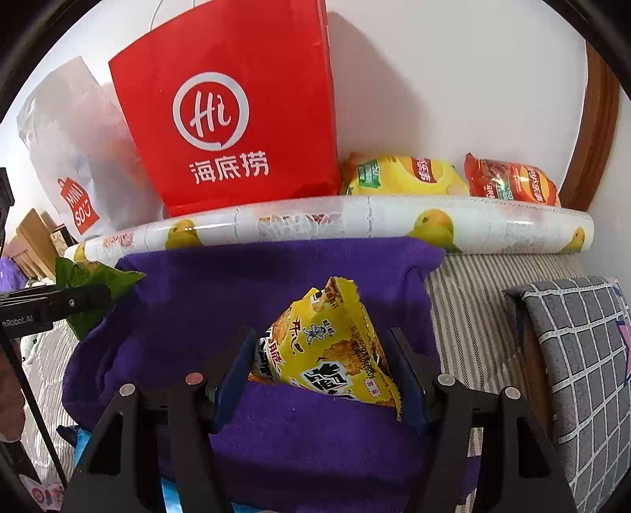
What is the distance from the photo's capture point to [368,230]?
0.207 m

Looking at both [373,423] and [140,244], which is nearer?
[373,423]

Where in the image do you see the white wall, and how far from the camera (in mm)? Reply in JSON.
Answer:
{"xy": [453, 79], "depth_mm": 210}

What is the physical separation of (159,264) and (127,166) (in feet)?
0.493

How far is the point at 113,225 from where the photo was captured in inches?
9.67

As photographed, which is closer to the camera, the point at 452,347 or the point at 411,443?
the point at 411,443

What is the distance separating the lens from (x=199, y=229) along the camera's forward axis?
217mm

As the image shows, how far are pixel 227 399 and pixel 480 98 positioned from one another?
40.8 cm

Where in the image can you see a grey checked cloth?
[580,355]

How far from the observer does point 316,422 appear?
0.461 ft

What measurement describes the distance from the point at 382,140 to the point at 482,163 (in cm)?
14.9

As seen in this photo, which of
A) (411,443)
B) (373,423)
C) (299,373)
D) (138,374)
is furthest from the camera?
(138,374)

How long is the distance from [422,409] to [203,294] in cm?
22.0

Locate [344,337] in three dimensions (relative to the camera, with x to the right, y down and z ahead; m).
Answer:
(0.008, 0.024, 0.082)

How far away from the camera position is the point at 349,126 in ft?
0.937

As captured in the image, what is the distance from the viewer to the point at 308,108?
0.177 meters

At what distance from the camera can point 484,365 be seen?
0.514ft

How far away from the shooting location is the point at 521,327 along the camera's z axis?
0.157m

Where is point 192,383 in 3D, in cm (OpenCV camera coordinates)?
(-4.3, 3.9, 6.8)
